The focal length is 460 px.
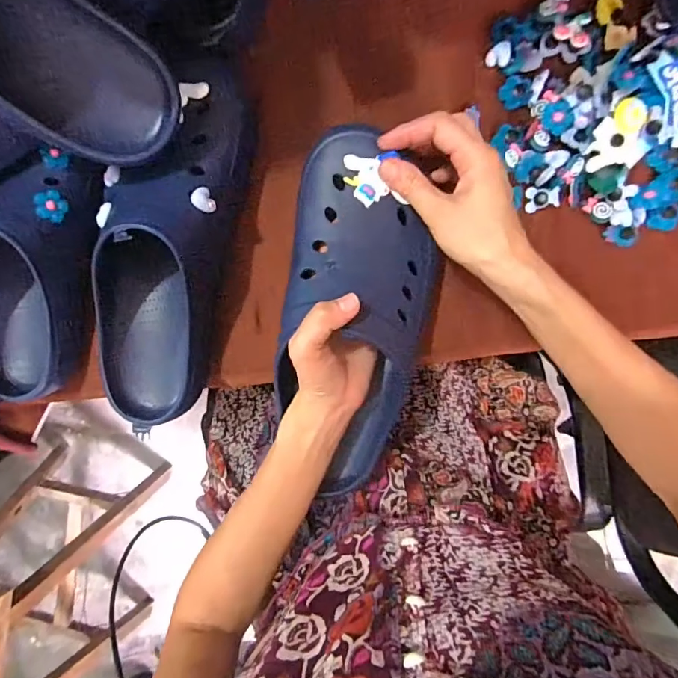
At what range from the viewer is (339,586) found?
319mm

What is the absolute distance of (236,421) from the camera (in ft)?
1.778

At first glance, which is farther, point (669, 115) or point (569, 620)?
point (669, 115)

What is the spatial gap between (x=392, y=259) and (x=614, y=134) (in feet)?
0.644

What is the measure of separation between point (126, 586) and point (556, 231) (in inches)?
51.13

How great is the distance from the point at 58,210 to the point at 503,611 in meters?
0.430

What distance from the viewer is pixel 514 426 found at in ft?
1.692

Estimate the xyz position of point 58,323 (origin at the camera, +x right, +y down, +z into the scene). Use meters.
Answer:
(-0.252, -0.014, 0.389)

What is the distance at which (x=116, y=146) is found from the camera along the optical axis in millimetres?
318

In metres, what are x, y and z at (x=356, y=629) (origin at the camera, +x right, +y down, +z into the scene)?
(0.010, 0.175, 0.275)

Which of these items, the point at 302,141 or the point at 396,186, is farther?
the point at 302,141

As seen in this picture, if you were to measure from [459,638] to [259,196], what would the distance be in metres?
0.368

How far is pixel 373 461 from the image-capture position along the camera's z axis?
400 mm

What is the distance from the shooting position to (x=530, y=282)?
321 mm

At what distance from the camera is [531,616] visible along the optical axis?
282 millimetres

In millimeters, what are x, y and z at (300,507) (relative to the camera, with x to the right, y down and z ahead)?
(-33, 140, 375)

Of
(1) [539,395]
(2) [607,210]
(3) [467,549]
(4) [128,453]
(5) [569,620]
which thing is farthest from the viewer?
(4) [128,453]

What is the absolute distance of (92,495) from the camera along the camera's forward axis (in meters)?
0.946

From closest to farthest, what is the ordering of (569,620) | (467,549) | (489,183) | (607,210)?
(569,620) → (489,183) → (467,549) → (607,210)

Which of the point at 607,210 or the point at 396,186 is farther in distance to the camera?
the point at 607,210

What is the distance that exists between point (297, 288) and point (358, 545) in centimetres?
20.3

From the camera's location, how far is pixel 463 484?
45.4 cm

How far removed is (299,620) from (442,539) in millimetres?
131
